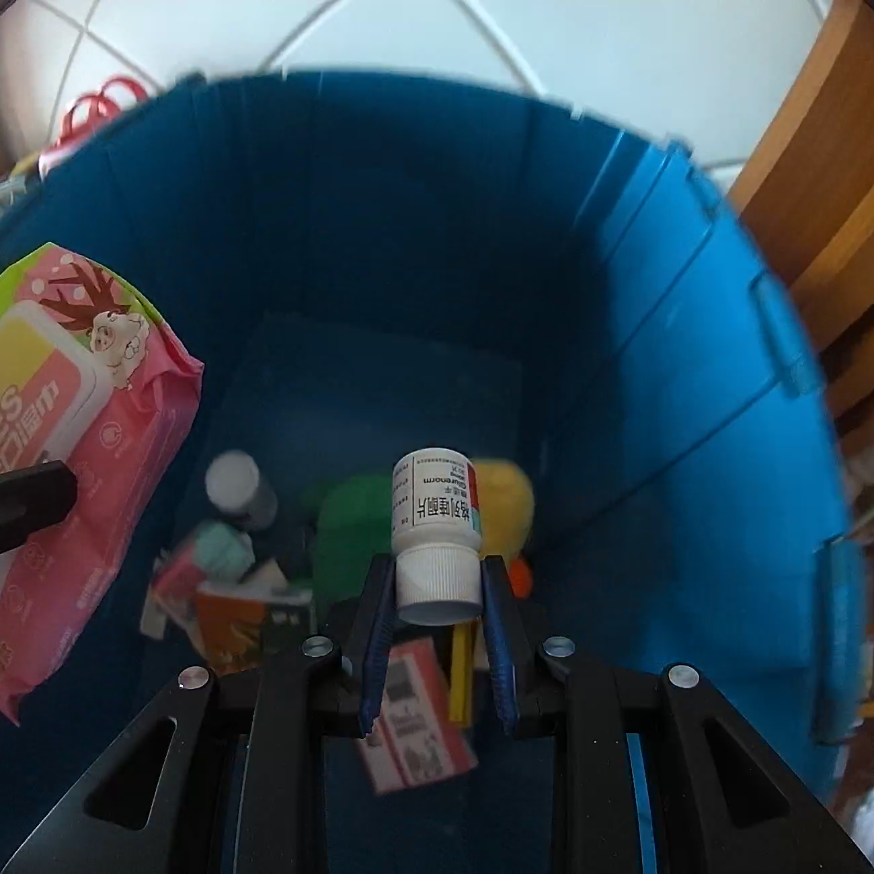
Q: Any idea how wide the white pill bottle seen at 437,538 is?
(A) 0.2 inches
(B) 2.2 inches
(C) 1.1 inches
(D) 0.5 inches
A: (C)
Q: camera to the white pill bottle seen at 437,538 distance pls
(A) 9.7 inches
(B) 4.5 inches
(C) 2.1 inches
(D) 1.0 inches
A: (B)
